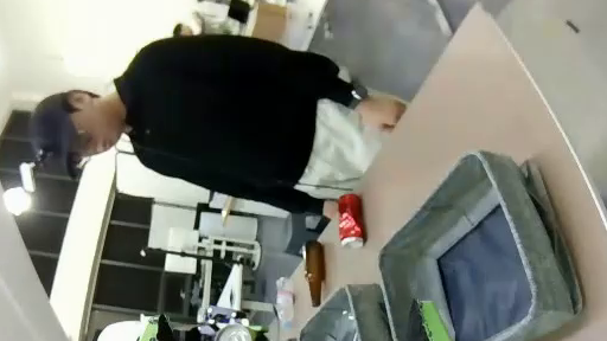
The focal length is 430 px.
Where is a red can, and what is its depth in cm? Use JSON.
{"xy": [350, 203], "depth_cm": 101.9}
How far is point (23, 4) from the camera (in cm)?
368.3
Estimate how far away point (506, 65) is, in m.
0.562
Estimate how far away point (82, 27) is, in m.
4.090
